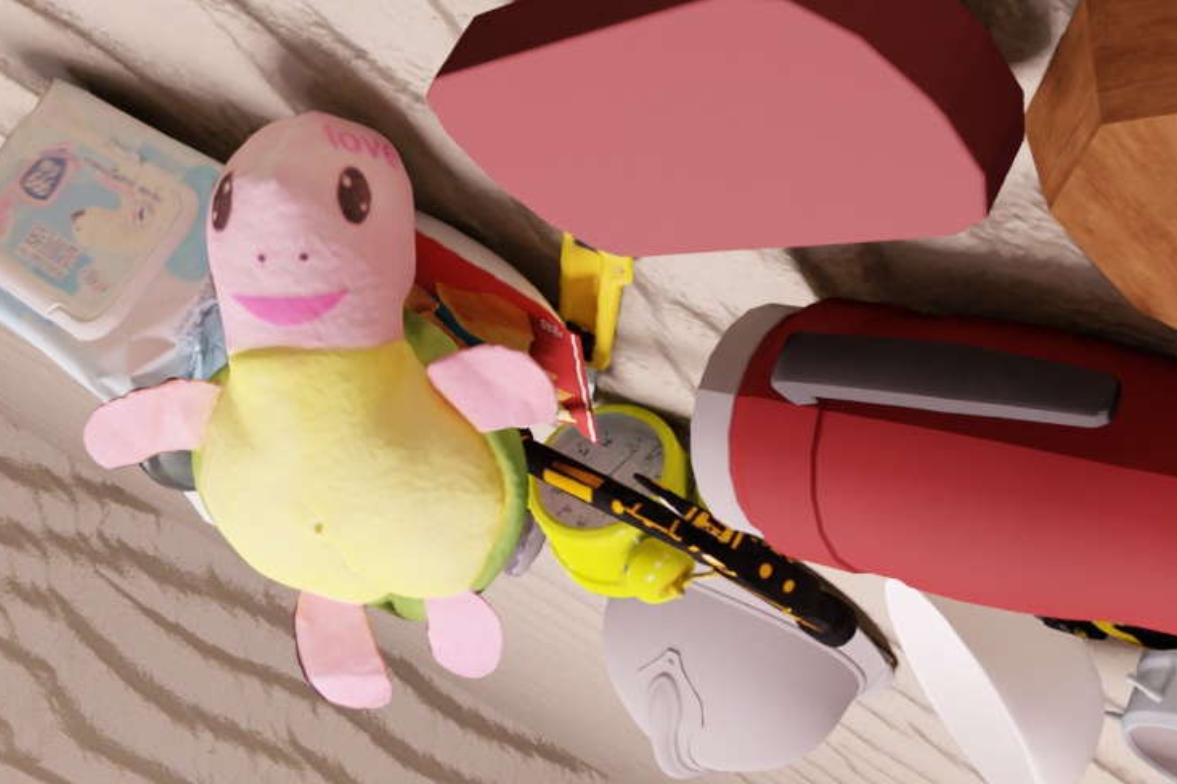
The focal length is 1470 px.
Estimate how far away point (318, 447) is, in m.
0.523
